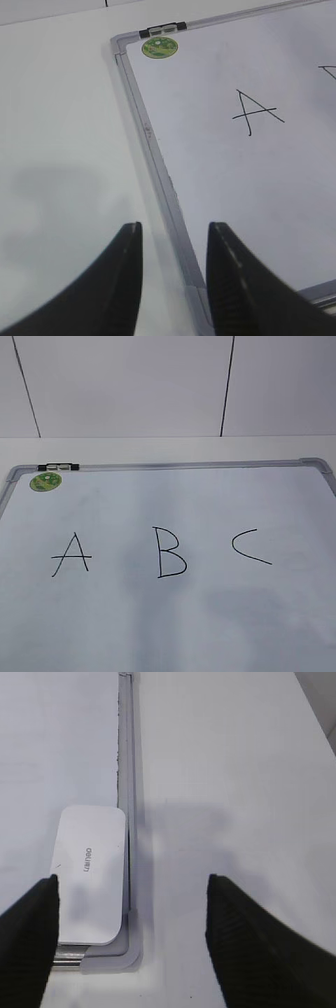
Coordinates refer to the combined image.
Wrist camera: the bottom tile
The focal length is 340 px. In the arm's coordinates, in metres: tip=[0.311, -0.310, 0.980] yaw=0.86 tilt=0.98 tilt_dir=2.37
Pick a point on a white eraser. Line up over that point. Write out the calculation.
White eraser: pixel (90, 875)
Where the gripper would land: (108, 980)
Offset right in the picture ≈ -0.019 m
Offset up in the picture ≈ 0.076 m
Picture right, in the arm's axes = (cos(yaw), sin(yaw)) = (cos(0.86), sin(0.86)) = (0.652, 0.758)
Picture up, in the arm's axes = (-sin(yaw), cos(yaw)) = (-0.758, 0.652)
Move = offset right × picture right + offset up × picture up = -0.019 × (0.652, 0.758) + 0.076 × (-0.758, 0.652) = (-0.070, 0.035) m
Target = tip + move = (0.311, -0.310) + (-0.070, 0.035) = (0.241, -0.275) m
Length of the move = √((-0.070)² + 0.035²) = 0.078 m
Already lined up (within 0.02 m)? 0.078 ≥ 0.02, so no
